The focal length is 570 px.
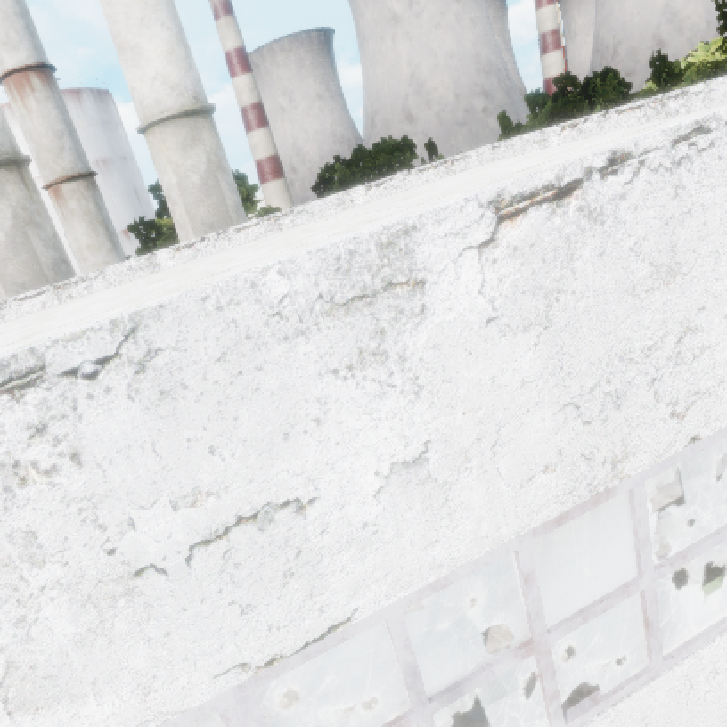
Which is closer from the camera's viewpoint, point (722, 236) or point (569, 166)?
point (569, 166)

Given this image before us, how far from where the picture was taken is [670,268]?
5.11 meters

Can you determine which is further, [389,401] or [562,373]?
[562,373]

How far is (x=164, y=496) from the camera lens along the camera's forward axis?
11.7 feet

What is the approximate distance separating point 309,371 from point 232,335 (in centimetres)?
58

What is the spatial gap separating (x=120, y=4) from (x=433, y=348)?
21224 mm

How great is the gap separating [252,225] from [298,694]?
53.6ft

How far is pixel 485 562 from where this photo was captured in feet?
16.0

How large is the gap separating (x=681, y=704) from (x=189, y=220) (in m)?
20.3

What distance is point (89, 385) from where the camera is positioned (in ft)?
10.7

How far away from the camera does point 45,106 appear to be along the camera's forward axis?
191 ft

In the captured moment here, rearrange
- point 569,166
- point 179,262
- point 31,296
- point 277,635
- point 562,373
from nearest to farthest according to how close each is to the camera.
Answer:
point 277,635 → point 569,166 → point 562,373 → point 31,296 → point 179,262

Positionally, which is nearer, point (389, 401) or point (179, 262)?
point (389, 401)

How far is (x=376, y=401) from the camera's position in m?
4.12

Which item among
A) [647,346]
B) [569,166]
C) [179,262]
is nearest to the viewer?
[569,166]

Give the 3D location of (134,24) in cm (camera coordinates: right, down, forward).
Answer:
(-787, -1151, 1954)

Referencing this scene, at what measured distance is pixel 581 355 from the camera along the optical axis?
487 centimetres

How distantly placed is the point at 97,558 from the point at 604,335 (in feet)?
13.9

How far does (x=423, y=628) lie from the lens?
1093 cm

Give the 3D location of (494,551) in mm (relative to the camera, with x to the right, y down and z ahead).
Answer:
(1097, 1616, 4900)

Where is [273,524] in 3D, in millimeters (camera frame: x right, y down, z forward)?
(-646, 1149, 3924)

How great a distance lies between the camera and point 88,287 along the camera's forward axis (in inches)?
762

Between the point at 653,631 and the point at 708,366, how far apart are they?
277 centimetres
